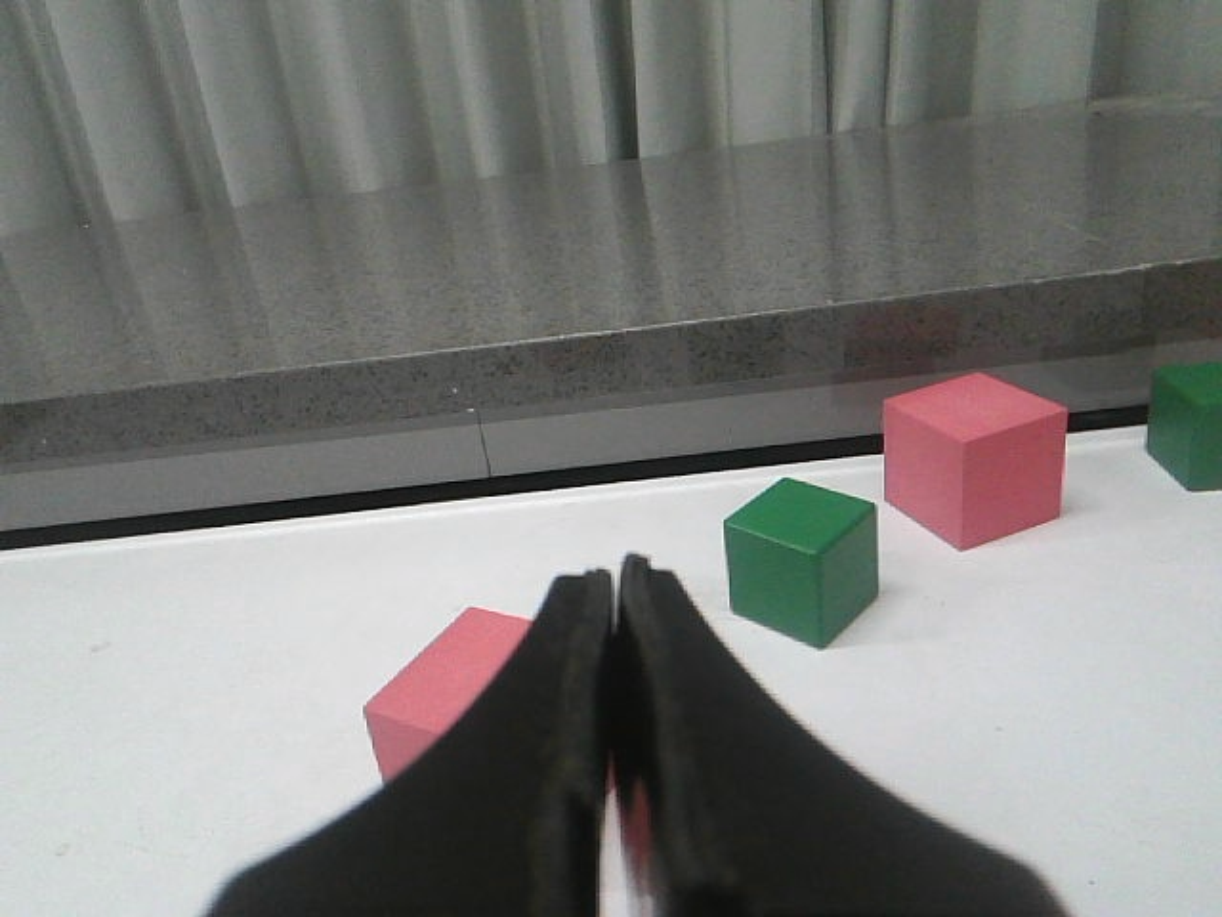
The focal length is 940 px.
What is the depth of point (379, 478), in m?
0.561
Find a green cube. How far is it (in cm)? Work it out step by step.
Position in the image: (804, 539)
Endpoints: (724, 537), (877, 584)
Size in pixels = sqrt((877 - 724)^2 + (584 - 537)^2) = 160 px
True size ≈ 7.2 cm
Distance from the camera = focal length * true size / size in pixels = 940 * 7.2 / 160 = 42.3 cm
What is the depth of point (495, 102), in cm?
105.4
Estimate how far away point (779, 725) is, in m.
0.077
